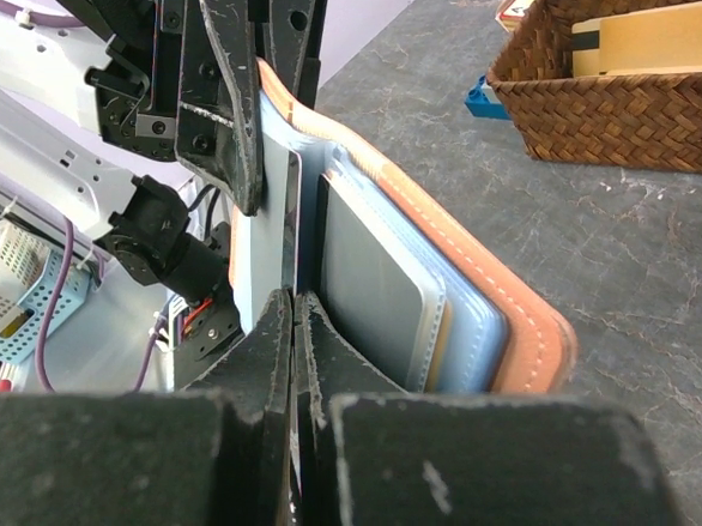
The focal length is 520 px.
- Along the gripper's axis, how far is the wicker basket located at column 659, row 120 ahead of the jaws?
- About 149 millimetres
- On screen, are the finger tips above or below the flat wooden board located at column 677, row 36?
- Below
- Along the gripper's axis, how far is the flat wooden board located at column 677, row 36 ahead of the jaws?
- About 220 millimetres
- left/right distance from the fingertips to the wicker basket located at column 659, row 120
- Right by 200 millimetres
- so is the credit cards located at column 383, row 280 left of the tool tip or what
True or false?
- False
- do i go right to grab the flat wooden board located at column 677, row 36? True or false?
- True
